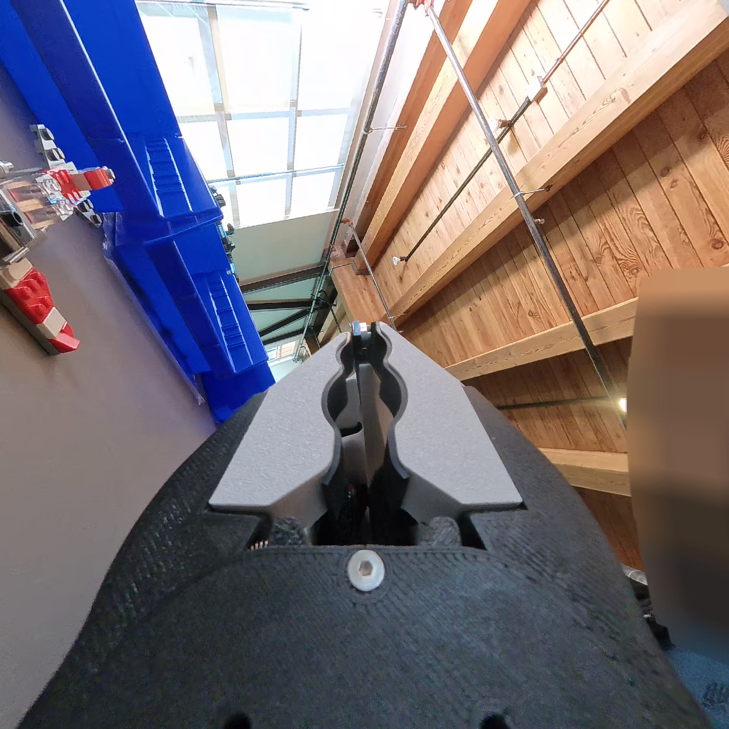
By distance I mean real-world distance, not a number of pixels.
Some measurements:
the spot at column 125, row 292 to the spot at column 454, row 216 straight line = 380 centimeters
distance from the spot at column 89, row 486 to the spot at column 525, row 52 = 351 centimeters
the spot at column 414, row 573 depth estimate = 5 centimeters
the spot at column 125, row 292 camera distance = 28 centimeters
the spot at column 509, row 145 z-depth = 265 centimeters
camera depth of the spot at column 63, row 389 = 14 centimeters
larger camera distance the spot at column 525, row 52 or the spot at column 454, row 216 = The spot at column 454, row 216
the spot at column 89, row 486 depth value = 13 centimeters
